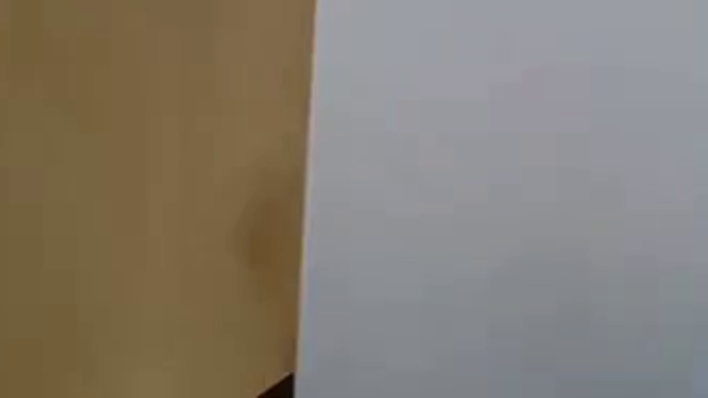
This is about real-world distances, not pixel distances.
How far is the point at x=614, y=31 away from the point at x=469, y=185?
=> 20 mm
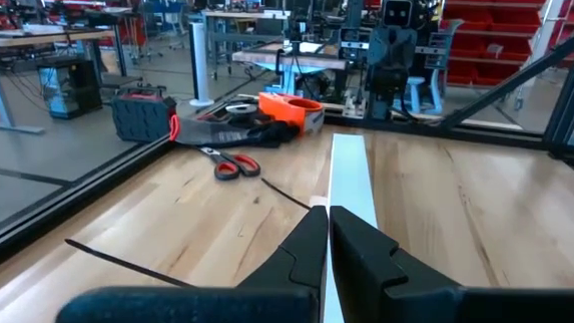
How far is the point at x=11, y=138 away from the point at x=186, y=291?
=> 3528 mm
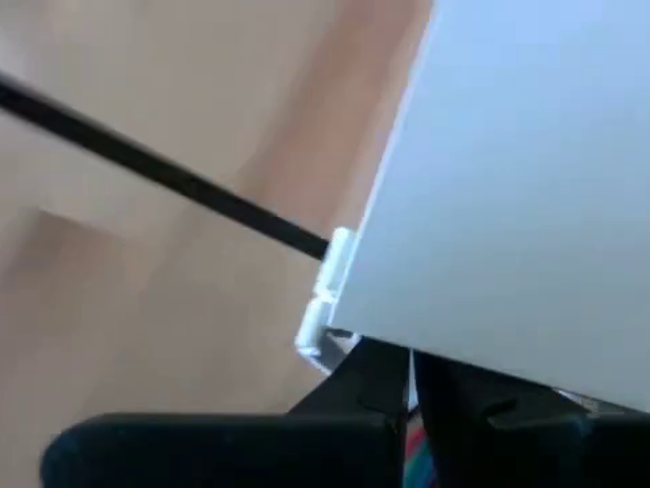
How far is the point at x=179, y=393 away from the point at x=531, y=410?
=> 92 mm
